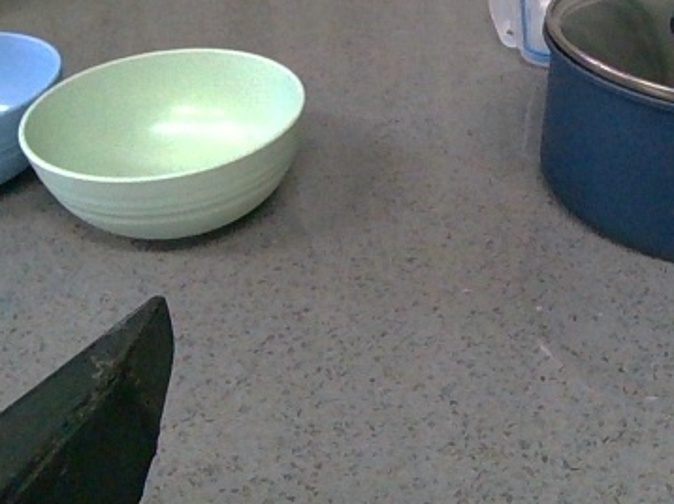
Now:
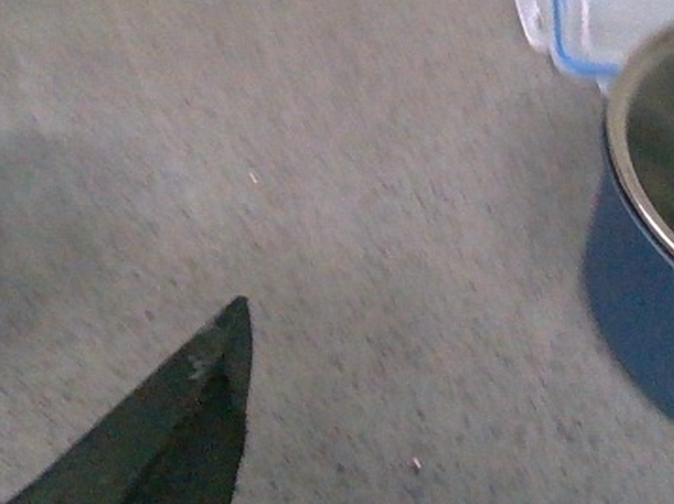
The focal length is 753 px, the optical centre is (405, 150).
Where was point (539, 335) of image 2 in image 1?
[506, 196]
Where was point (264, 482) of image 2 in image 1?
[297, 264]
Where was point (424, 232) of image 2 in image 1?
[420, 146]
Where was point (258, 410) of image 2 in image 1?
[292, 231]
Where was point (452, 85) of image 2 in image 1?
[444, 69]
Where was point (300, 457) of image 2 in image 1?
[324, 253]
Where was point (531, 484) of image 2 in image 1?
[496, 266]
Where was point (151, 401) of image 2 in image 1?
on the gripper
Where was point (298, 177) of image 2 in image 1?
[322, 117]
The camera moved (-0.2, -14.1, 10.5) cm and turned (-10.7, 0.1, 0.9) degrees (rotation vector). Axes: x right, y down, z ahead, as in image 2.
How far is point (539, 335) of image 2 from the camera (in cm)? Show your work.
Same point in image 1: (506, 196)
Lens distortion: small
With the camera's turn undone = (506, 196) rotated by (10.7, -0.1, -0.9) degrees = (505, 53)
Disparity in y = 53 − 335 = -282 px
Pixels from centre = 53 − 150 = -97 px
Depth = (focal length × move down − pixels from centre × move ahead) ÷ disparity = (753 × (-14.1) − (-97) × 10.5) ÷ (-282) = (-10617.3 − (-1018.5)) ÷ (-282) = -9598.8 ÷ (-282) = 34.0 cm
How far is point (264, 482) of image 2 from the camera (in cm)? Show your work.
Same point in image 1: (297, 264)
Lens distortion: small
With the camera's turn undone = (297, 264) rotated by (10.7, -0.1, -0.9) degrees = (298, 124)
Disparity in y = 124 − 482 = -358 px
Pixels from centre = 124 − 150 = -26 px
Depth = (focal length × move down − pixels from centre × move ahead) ÷ disparity = (753 × (-14.1) − (-26) × 10.5) ÷ (-358) = (-10617.3 − (-273)) ÷ (-358) = -10344.3 ÷ (-358) = 28.9 cm
